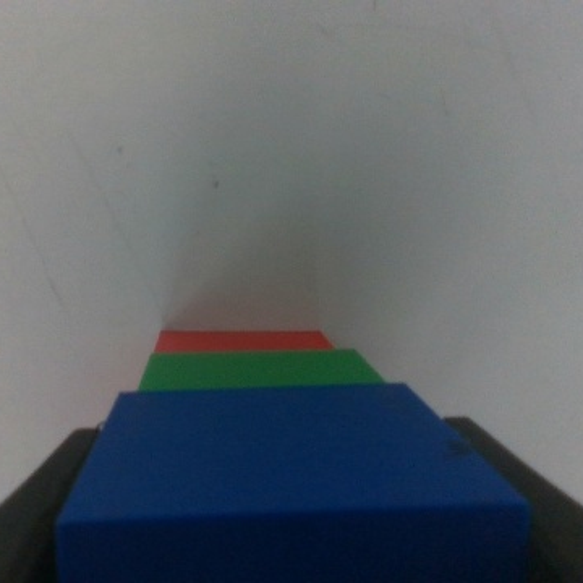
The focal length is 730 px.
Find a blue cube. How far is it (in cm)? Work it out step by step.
Location: (306, 483)
Edge pixels: (77, 481), (506, 483)
Span in the image = sqrt((506 - 77)^2 + (483 - 481)^2) = 429 px
Physical span ≈ 5.5 cm
Distance from the camera = focal length * physical span / span in the image = 730 * 5.5 / 429 = 9.4 cm
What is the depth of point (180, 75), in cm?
21.7
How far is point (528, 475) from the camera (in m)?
0.096
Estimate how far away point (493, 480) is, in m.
0.095
